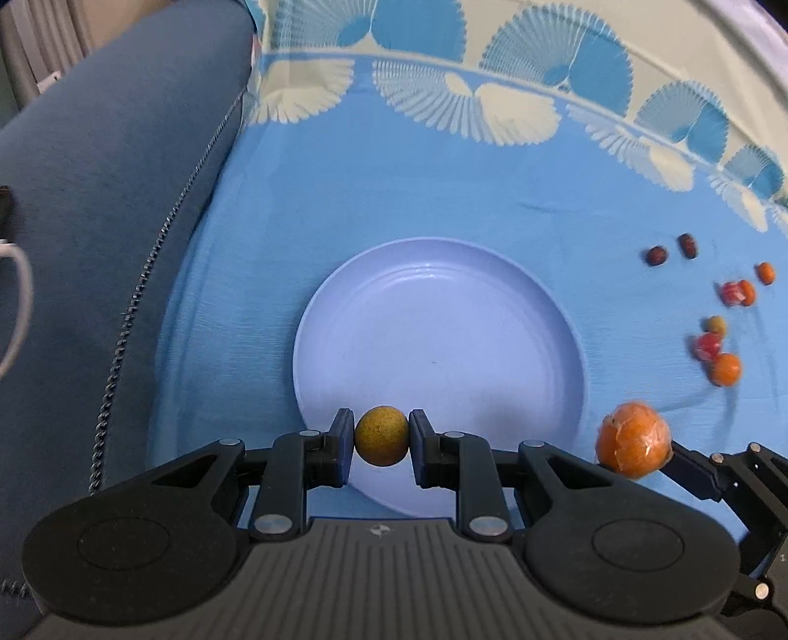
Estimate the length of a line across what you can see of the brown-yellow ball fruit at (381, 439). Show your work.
Actual size ≈ 2.2 cm
Opposite edges: (381, 406), (381, 466)
Size in pixels = 466 − 406 = 60 px
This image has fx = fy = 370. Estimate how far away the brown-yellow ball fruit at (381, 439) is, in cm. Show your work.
Distance from the camera = focal length × actual size / size in pixels = 370 × 2.2 / 60 = 13.6 cm
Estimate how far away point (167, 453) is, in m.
0.20
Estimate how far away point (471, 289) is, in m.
0.27
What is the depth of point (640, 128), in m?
0.46
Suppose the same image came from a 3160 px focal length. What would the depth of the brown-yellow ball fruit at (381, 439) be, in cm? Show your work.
Distance from the camera = focal length × actual size / size in pixels = 3160 × 2.2 / 60 = 115.9 cm
